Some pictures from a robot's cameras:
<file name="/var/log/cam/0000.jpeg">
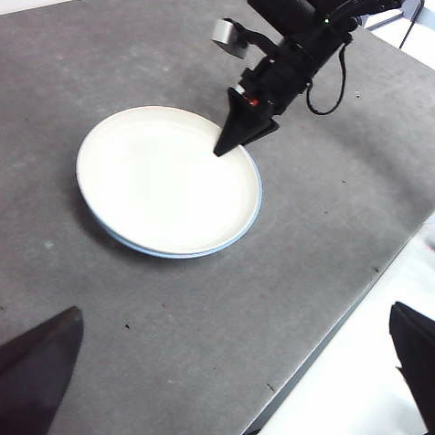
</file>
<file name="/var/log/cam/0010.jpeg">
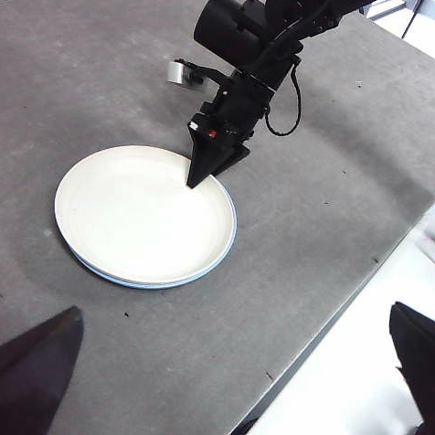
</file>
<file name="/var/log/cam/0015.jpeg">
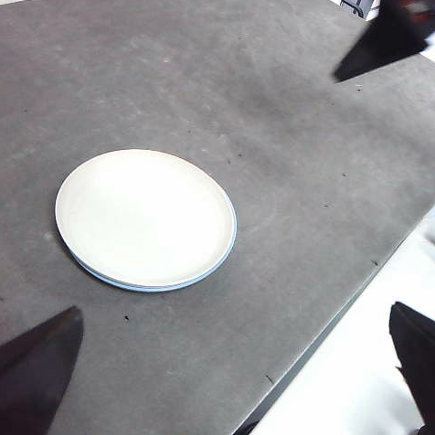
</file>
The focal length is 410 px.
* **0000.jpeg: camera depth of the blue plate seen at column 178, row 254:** 44.6cm.
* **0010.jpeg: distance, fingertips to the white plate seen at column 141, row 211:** 40.1cm.
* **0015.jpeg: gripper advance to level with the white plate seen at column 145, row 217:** 37.1cm.
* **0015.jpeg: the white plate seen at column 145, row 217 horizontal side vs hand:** Left.
